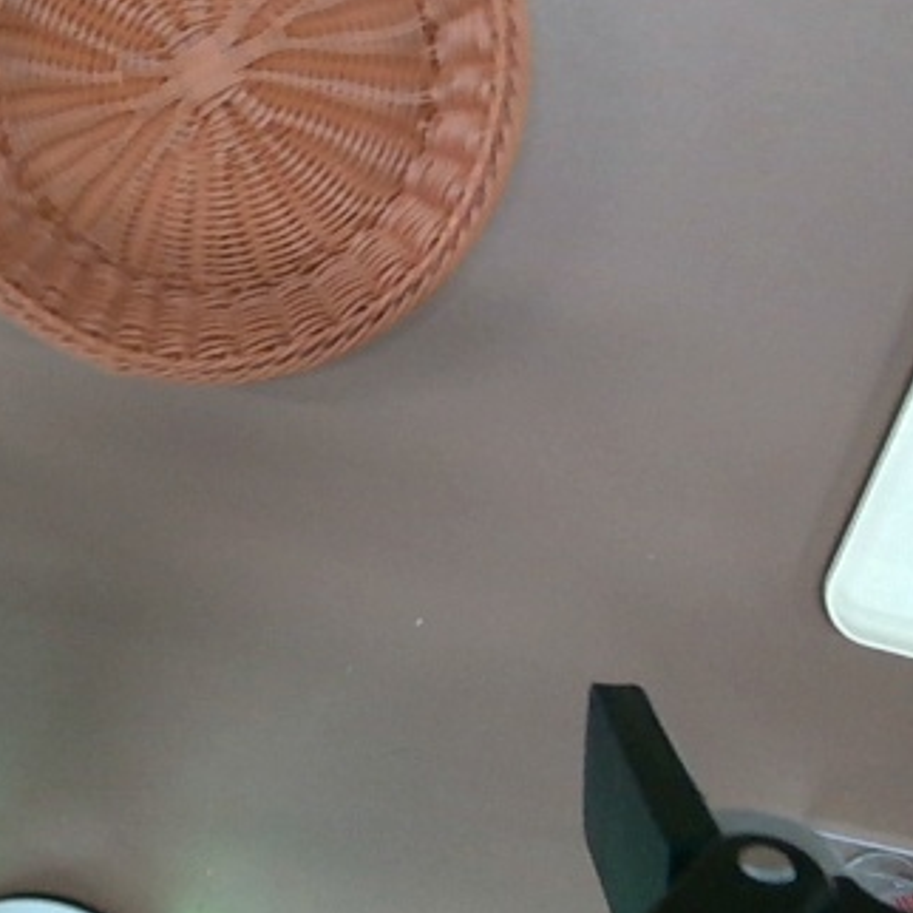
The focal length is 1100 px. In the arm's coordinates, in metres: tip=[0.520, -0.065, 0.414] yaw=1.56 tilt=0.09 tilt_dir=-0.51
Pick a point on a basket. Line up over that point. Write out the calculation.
Basket: at (199, 46)
Where the gripper would land: (357, 262)
Error right in the picture ~ -0.074 m
Error up in the picture ~ 0.103 m
Picture right, in the arm's axes = (cos(yaw), sin(yaw)) = (cos(1.56), sin(1.56)) = (0.011, 1.000)
Picture up, in the arm's axes = (-sin(yaw), cos(yaw)) = (-1.000, 0.011)
Move = error right * picture right + error up * picture up = -0.074 * (0.011, 1.000) + 0.103 * (-1.000, 0.011) = (-0.104, -0.073) m
Goal = tip + move = (0.520, -0.065) + (-0.104, -0.073) = (0.416, -0.138) m
Distance to move = sqrt((-0.104)**2 + (-0.073)**2) = 0.127 m
Lined up before the move (within 0.02 m)? 0.127 >= 0.02, so no
